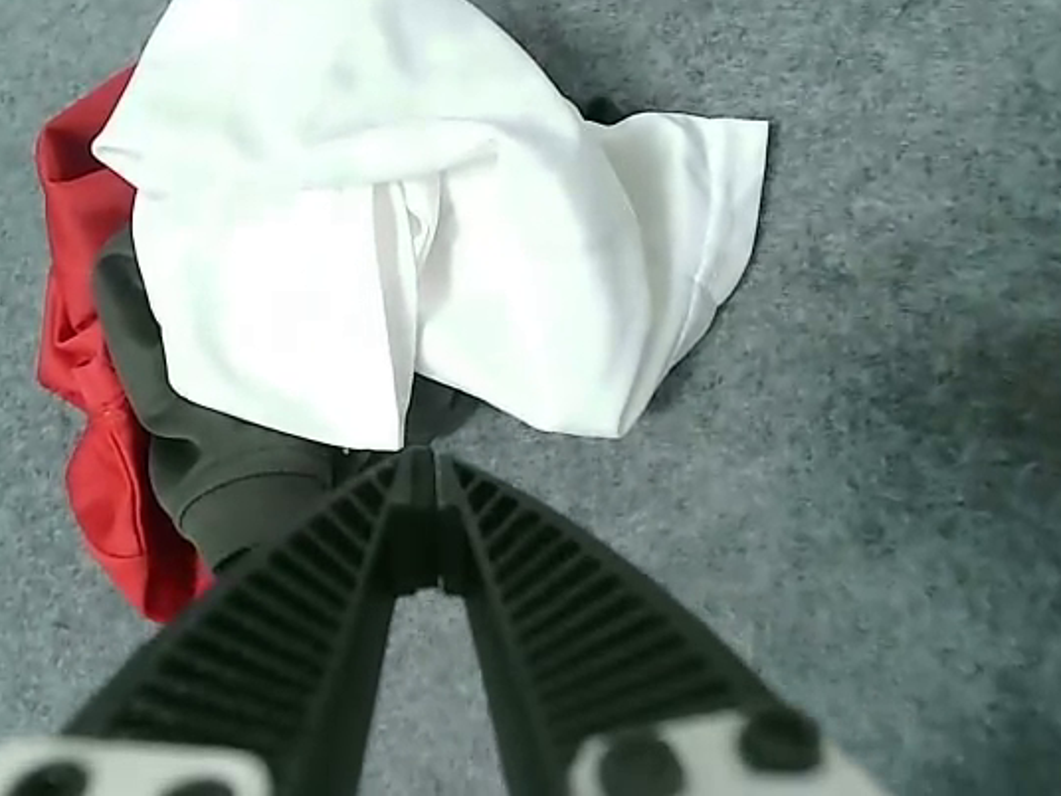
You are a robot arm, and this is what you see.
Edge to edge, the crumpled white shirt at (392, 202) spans 18 centimetres.
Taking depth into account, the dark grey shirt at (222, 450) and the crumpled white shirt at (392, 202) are 9 centimetres apart.
